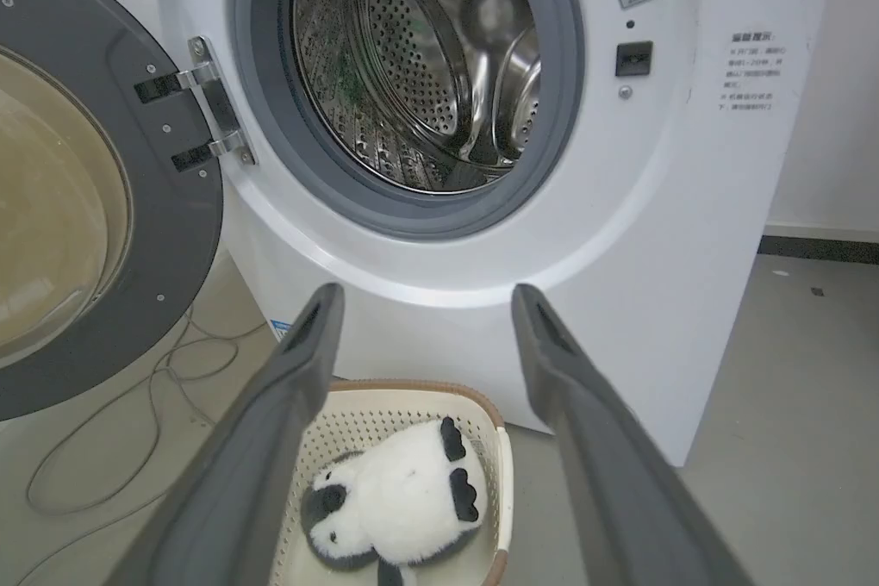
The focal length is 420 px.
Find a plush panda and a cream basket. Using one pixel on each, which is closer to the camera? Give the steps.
Plush panda: pixel (392, 509), depth ≈ 43.7 cm
Cream basket: pixel (373, 408), depth ≈ 54.4 cm
Depths: 43.7 < 54.4
Closer: plush panda
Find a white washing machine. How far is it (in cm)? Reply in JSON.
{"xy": [495, 126], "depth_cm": 74.9}
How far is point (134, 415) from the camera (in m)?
0.780
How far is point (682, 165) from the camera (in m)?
0.299
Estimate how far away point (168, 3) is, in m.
0.411
